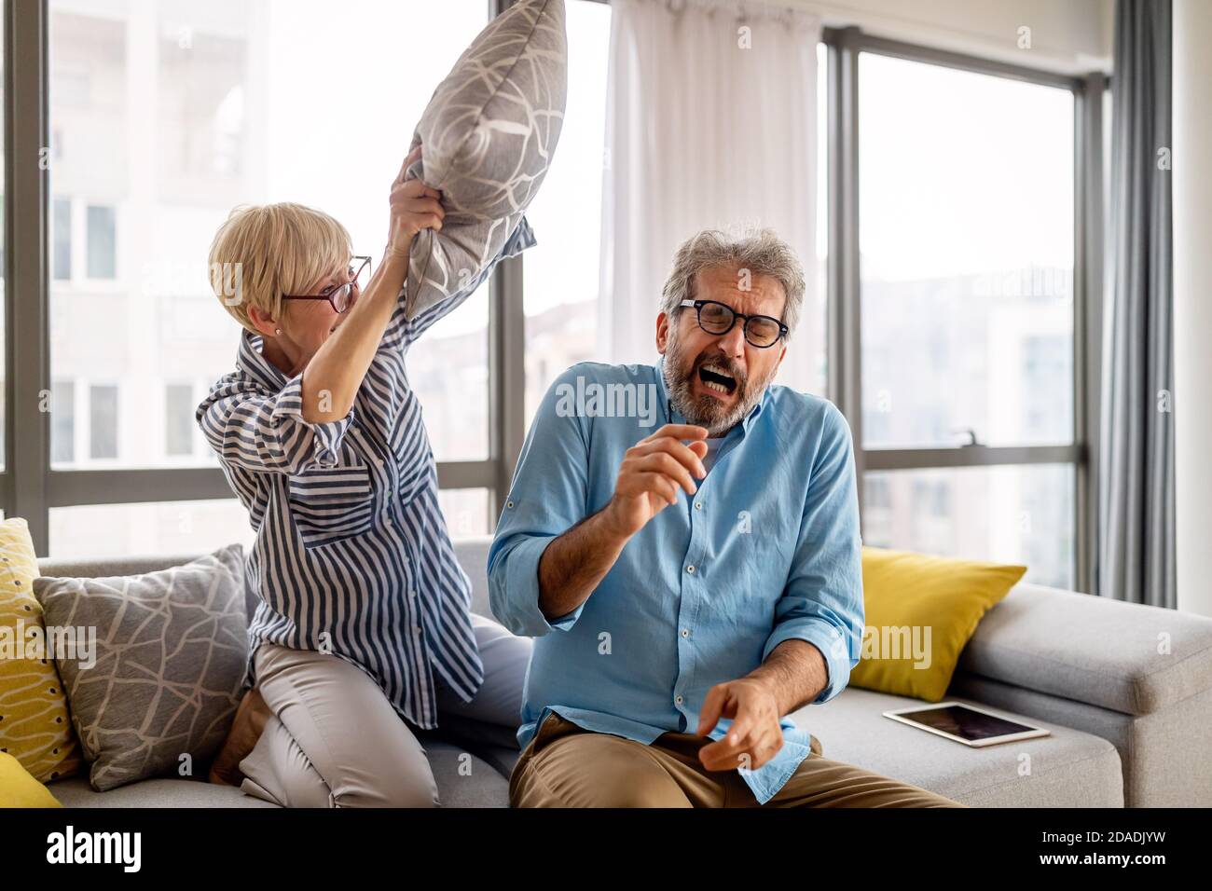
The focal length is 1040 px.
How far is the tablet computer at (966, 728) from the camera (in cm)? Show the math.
Edges: (884, 714), (1049, 733)
True size ≈ 37.0 cm
Size in the image = √((1049 − 884)² + (733 − 714)²) = 166 px
Distance = focal length × true size ÷ size in the image = 1040 × 37.0 ÷ 166 = 231.8 cm
